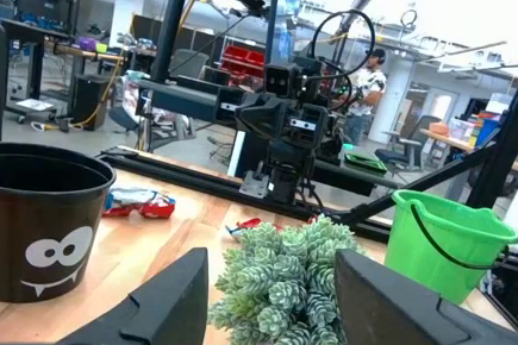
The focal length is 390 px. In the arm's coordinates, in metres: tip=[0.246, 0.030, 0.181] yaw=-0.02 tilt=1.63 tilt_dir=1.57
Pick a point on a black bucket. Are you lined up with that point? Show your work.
Black bucket: at (26, 248)
Going straight down, the gripper lands: below the image
Error right in the image ≈ -0.164 m
Error up in the image ≈ 0.199 m
Image right, in the arm's axes = (cos(yaw), sin(yaw)) = (cos(-0.02), sin(-0.02)) = (1.000, -0.020)
Image up, in the arm's axes = (-sin(yaw), cos(yaw)) = (0.020, 1.000)
Move = error right × image right + error up × image up = -0.164 × (1.000, -0.020) + 0.199 × (0.020, 1.000) = (-0.160, 0.202) m
Goal = tip + move = (0.246, 0.030) + (-0.160, 0.202) = (0.086, 0.232) m
Length of the move = √((-0.160)² + 0.202²) = 0.258 m
Lined up (within 0.02 m)? 0.258 ≥ 0.02, so no
